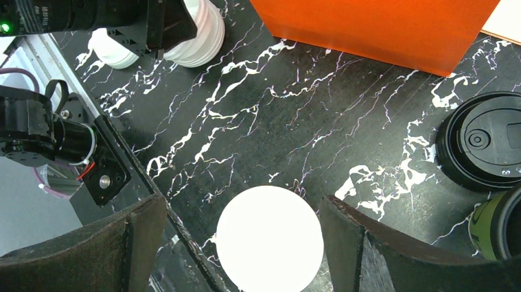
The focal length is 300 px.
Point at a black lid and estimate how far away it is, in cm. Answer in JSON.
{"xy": [491, 141], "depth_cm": 25.3}
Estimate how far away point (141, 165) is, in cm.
42.9
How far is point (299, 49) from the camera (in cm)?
36.7
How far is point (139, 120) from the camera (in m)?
0.44
